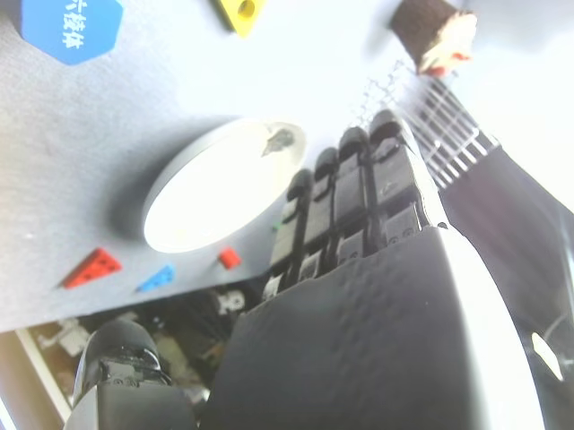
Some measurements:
The range from the camera to the spot at (90, 177) is 0.200 m.
When the spot at (541, 47) and the spot at (546, 317) are compared by distance to the camera, the closer is the spot at (541, 47).
From where the picture was taken, the spot at (309, 91) is about 0.300 m away.
The front-to-back separation from the spot at (81, 119) back to the spot at (110, 163) is 0.040 m.
The distance from the camera to the spot at (477, 208) is 0.910 m.
The Euclidean distance from the spot at (546, 317) to the spot at (541, 47) measures 0.781 m.
